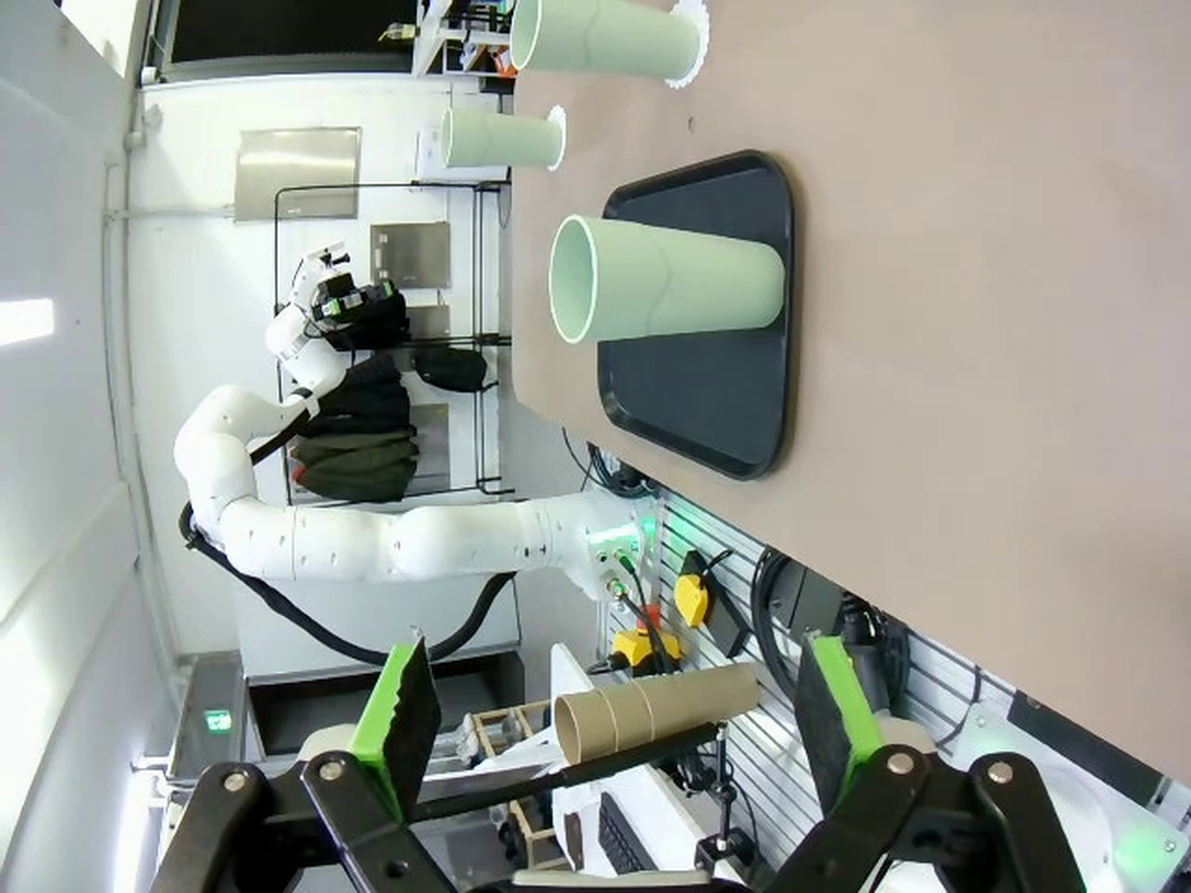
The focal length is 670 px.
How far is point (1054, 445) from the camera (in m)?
0.287
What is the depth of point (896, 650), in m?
0.567
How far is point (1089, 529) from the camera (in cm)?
26.9
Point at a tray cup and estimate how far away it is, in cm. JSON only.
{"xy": [670, 279], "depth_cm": 42.6}
